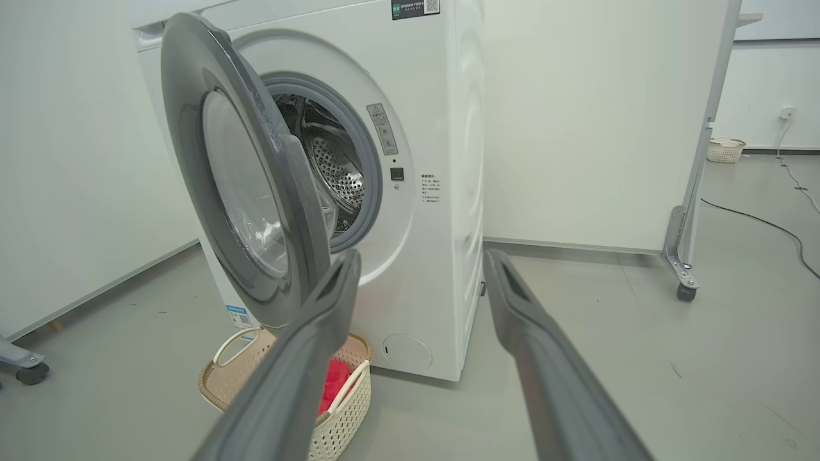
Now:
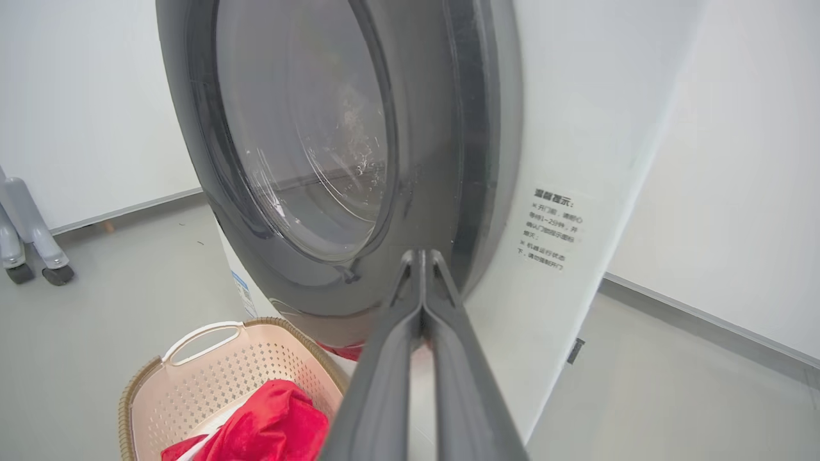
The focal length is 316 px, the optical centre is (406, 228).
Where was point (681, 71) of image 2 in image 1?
[444, 127]
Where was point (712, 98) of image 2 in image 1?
[500, 118]
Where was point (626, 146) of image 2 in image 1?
[438, 150]
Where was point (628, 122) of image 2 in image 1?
[436, 143]
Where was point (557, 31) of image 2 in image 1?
[409, 121]
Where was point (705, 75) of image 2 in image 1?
[493, 106]
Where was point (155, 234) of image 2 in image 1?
[110, 319]
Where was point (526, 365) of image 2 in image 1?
[437, 244]
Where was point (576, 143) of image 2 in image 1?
[425, 152]
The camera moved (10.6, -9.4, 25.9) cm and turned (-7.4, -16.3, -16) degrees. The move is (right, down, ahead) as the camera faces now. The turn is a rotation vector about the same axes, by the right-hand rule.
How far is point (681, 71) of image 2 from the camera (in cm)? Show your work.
In image 1: (444, 127)
Lens distortion: too large to triangulate
Depth ~ 11.3 cm
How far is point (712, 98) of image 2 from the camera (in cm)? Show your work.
In image 1: (500, 118)
Lens distortion: too large to triangulate
Depth ~ 48.4 cm
